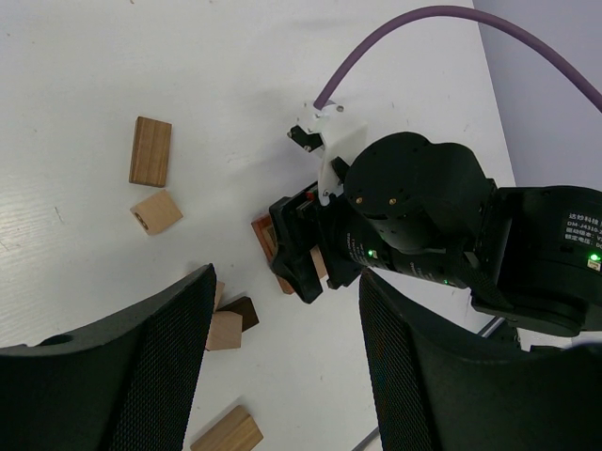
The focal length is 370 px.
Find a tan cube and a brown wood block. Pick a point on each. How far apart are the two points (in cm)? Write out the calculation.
Tan cube: pixel (157, 211), depth ≈ 31.9 cm
Brown wood block: pixel (153, 133), depth ≈ 33.3 cm
Gap in the image plane ≈ 7.2 cm
Depth gap = 33.3 - 31.9 = 1.4 cm
Straight-line distance = sqrt(gap in the image plane^2 + depth gap^2) = sqrt(7.2^2 + 1.4^2) = 7.3 cm
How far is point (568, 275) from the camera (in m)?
0.188
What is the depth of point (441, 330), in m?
0.084
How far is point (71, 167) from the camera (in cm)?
30.8
